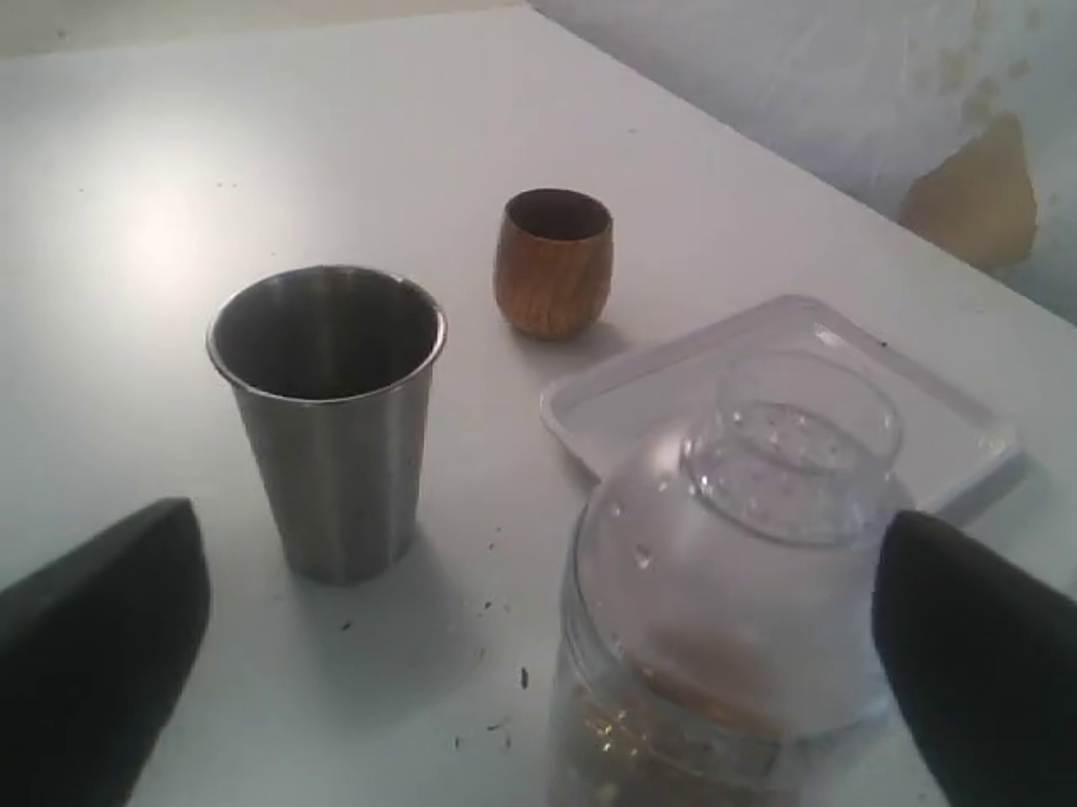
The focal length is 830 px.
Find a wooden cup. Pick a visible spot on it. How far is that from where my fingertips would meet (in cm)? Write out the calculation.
Where the fingertips would meet: pixel (547, 598), depth ≈ 12.0 cm
Wooden cup: pixel (556, 251), depth ≈ 48.9 cm
Ahead = object depth - fingertip depth = 48.9 - 12.0 = 36.9 cm
Right of the fingertips ≈ 1.0 cm
Down from the fingertips ≈ -10.2 cm
Straight-line distance = √(ahead² + right² + down²) = √(36.9² + 1.0² + (-10.2)²) = 38.3 cm
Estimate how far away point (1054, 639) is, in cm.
8.5
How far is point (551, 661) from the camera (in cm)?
35.6
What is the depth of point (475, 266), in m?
0.60
